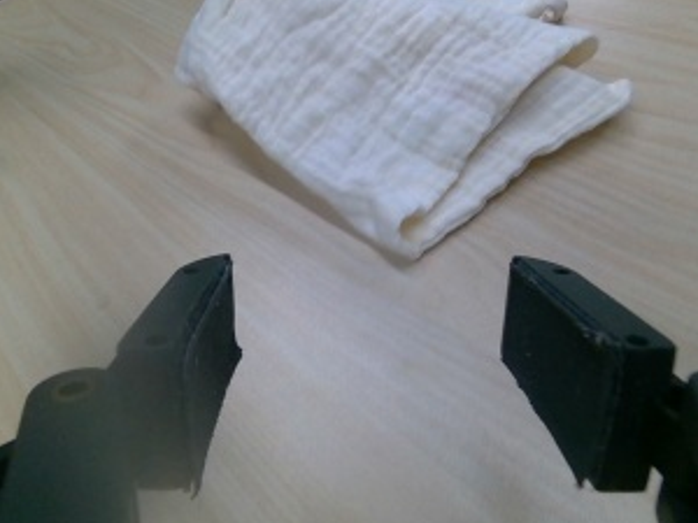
the cloth @ [392, 87] depth (centimetres): 21.1
dist the spot at [47, 203] to the cloth @ [392, 87] (centimetres): 18.5
the spot at [685, 266] camera distance (centimetres): 16.8
depth separation the spot at [399, 477] to the spot at [47, 203] (centimetres): 10.9
the spot at [494, 347] depth from viewpoint (centimetres): 16.4
